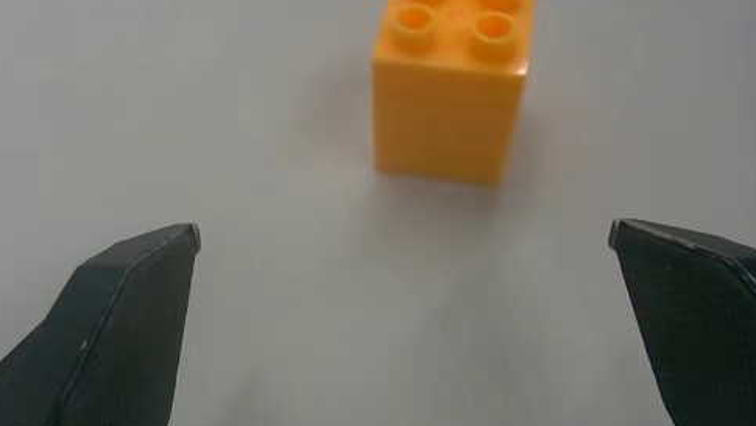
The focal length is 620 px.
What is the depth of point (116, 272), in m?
0.072
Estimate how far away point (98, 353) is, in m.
0.063
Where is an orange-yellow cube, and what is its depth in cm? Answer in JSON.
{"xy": [451, 69], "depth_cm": 12.3}
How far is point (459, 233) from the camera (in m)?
0.138
